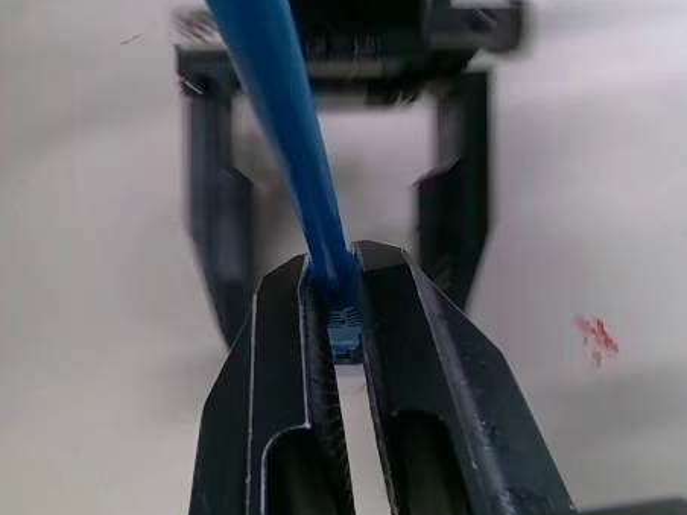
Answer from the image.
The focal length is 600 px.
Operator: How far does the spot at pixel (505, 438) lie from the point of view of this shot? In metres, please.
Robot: It's roughly 0.064 metres from the lens.
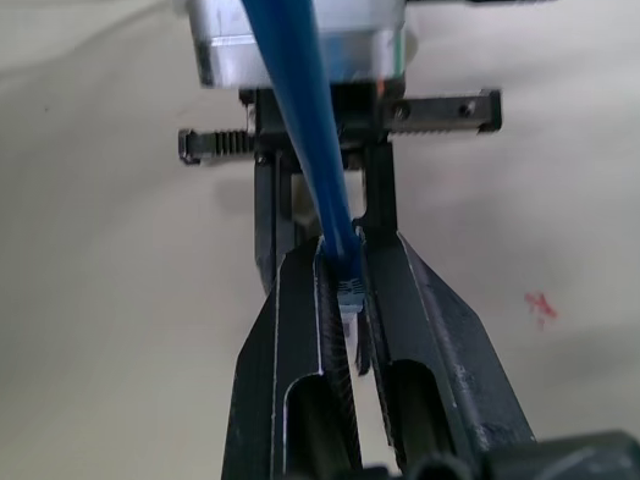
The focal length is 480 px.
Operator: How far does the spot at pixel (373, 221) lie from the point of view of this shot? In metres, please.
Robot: It's roughly 0.157 metres from the lens.
